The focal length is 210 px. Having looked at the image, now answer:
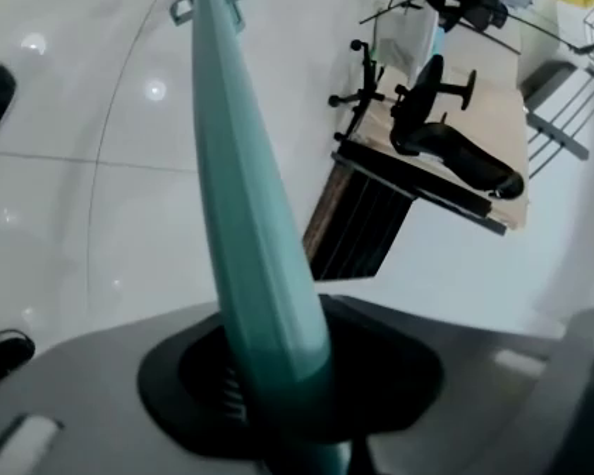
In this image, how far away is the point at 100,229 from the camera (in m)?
0.333

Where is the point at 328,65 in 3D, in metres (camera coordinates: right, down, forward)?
(0.158, -0.787, 0.783)

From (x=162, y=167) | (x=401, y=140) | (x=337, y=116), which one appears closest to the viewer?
(x=162, y=167)

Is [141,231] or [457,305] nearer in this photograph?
[141,231]

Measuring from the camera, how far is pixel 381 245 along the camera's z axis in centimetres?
260.5

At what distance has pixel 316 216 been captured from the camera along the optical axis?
1.821m

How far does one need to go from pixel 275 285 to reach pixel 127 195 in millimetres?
449

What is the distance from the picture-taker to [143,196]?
15.06 inches

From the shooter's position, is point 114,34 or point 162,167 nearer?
point 114,34

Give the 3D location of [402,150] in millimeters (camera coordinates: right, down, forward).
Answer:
(649, -507, 1145)

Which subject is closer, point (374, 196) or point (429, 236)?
point (374, 196)

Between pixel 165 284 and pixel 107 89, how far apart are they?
54.0cm

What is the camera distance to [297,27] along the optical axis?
486mm

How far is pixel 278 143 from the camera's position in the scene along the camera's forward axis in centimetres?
76.4

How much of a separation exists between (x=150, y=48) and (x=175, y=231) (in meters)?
0.431

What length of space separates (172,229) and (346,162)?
4.686 ft

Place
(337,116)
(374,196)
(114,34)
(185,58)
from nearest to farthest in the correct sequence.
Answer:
(114,34), (185,58), (337,116), (374,196)

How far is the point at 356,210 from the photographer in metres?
2.002

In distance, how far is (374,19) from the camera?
3.194 feet

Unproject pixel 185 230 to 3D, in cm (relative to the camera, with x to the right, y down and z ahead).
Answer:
(-30.9, -1.2, 54.8)

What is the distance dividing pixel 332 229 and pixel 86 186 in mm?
1817

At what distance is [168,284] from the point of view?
23.52 inches

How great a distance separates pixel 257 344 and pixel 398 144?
139.1 centimetres
